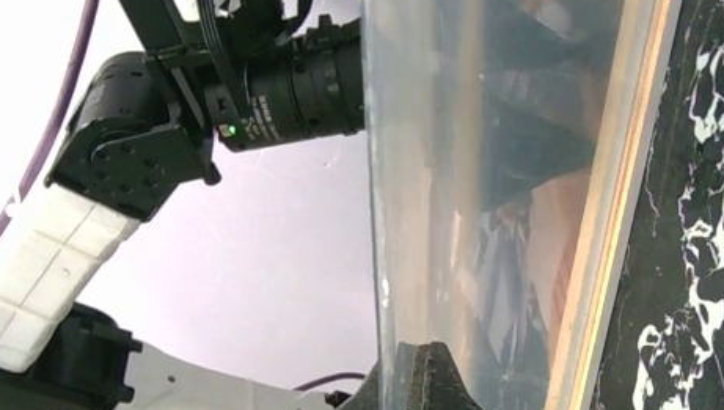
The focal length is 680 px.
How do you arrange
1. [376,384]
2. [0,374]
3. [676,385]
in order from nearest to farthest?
[376,384], [676,385], [0,374]

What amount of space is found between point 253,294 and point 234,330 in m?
0.062

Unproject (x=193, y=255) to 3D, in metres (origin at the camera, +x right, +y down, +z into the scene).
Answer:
(-0.219, 0.069, 0.937)

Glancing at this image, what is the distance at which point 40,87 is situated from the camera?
33.81 inches

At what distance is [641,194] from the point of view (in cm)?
33.8

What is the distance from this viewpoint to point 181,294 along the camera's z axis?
0.951 metres

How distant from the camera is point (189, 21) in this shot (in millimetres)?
352

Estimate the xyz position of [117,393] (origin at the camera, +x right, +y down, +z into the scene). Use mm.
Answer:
(-188, 147, 542)

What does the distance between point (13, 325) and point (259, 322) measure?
51.1cm

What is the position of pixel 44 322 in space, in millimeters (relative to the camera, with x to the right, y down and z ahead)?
(-210, 80, 478)

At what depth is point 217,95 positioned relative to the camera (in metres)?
0.377

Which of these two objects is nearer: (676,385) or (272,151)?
(676,385)

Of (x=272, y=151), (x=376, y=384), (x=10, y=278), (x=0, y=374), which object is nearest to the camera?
(x=376, y=384)

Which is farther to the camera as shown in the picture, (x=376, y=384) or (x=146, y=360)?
(x=146, y=360)

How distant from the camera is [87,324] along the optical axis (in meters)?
0.559

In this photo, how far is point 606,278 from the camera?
359mm

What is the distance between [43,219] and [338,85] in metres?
0.194

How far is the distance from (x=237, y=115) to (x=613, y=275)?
0.219 meters

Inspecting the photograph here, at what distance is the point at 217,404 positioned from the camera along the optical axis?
59.0 cm

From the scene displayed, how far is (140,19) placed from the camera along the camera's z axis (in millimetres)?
358

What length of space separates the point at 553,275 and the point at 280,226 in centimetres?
58.8

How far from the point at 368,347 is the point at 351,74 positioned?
2.264ft
